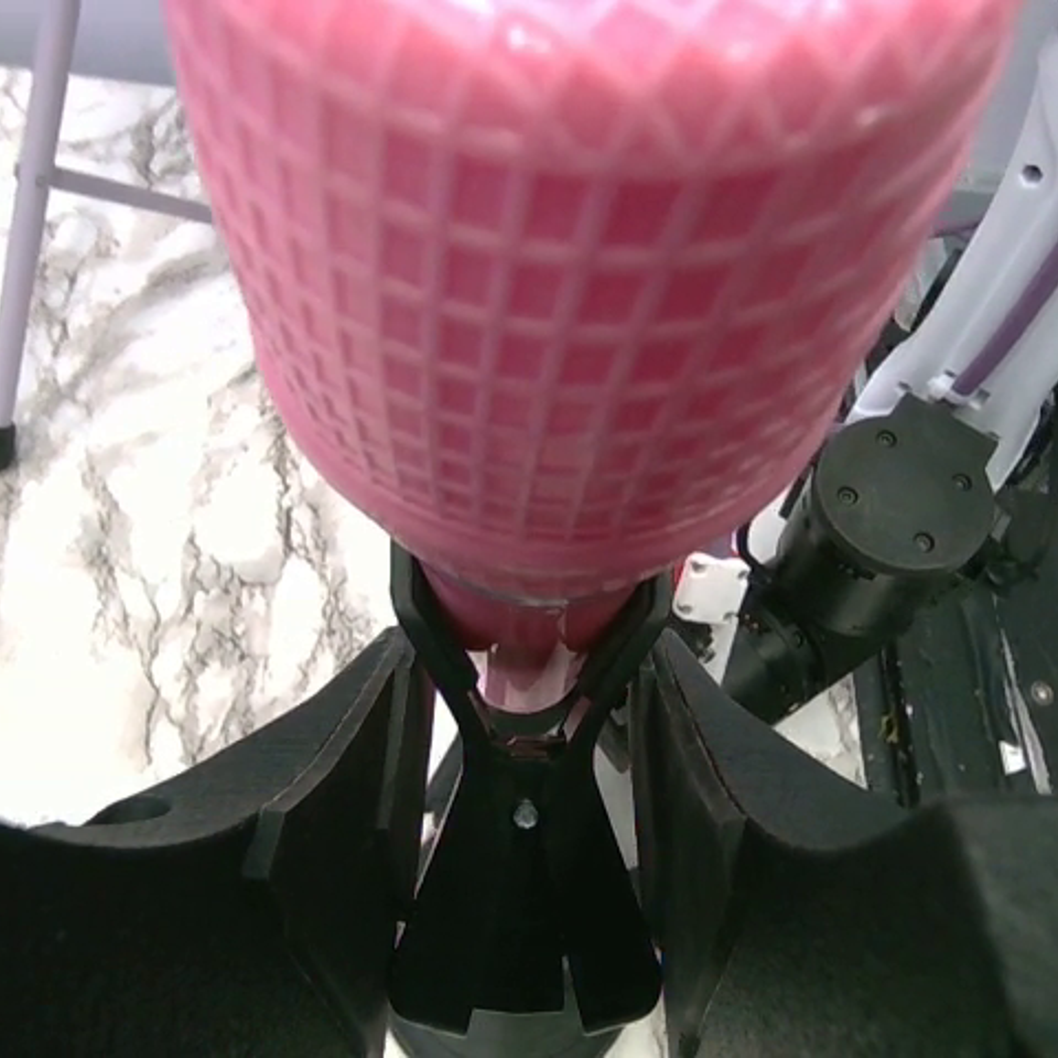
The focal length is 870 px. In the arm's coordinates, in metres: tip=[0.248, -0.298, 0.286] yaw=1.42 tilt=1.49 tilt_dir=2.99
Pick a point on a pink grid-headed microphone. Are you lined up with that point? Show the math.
Pink grid-headed microphone: pixel (571, 258)
Going straight down, the gripper lands at: (510, 944)
Gap right in the image ~ -0.001 m
Gap up in the image ~ -0.026 m, ignoring height (the point only appears above the landing spot because of the viewpoint)
Image right, in the arm's axes = (cos(yaw), sin(yaw)) = (cos(1.42), sin(1.42)) = (0.150, 0.989)
Image up, in the arm's axes = (-sin(yaw), cos(yaw)) = (-0.989, 0.150)
Move = gap right * image right + gap up * image up = -0.001 * (0.150, 0.989) + (-0.026) * (-0.989, 0.150) = (0.026, -0.005) m
New position = tip + move = (0.248, -0.298) + (0.026, -0.005) = (0.274, -0.303) m
Distance to move = sqrt(0.026**2 + (-0.005)**2) = 0.026 m
Lined up (within 0.02 m)? 0.026 >= 0.02, so no
